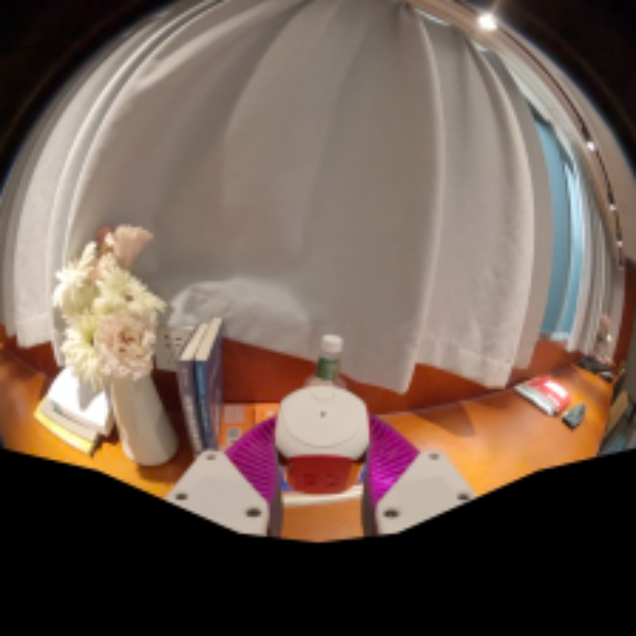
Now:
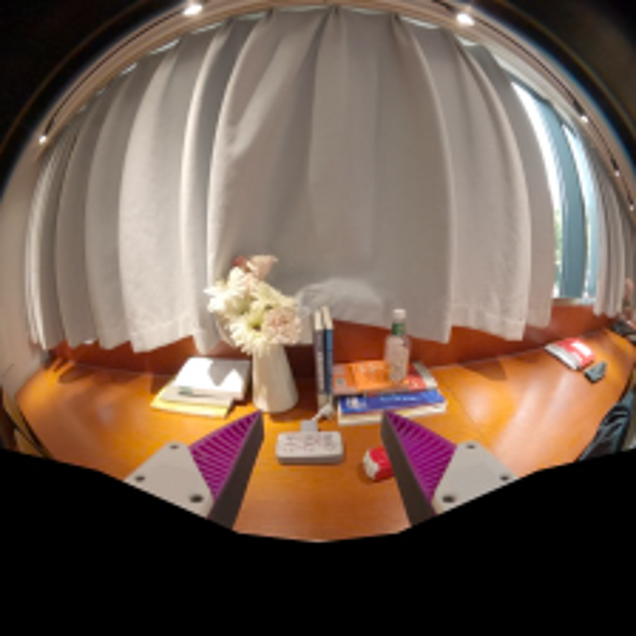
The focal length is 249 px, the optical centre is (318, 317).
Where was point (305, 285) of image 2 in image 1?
[194, 282]
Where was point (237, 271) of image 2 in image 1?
[90, 247]
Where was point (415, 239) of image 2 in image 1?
[373, 228]
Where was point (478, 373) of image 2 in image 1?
[438, 425]
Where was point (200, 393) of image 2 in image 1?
[69, 415]
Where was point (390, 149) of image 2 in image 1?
[355, 107]
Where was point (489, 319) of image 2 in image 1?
[464, 357]
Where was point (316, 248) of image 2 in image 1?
[218, 227]
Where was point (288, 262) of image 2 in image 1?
[176, 246]
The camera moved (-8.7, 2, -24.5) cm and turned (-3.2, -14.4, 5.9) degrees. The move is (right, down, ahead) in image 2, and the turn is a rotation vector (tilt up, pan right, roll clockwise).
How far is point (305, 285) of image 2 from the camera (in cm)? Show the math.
Same point in image 1: (194, 282)
Lens distortion: too large to triangulate
Depth by eye ≈ 69.8 cm
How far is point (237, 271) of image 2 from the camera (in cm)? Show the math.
Same point in image 1: (90, 247)
Lens distortion: too large to triangulate
Depth by eye ≈ 53.5 cm
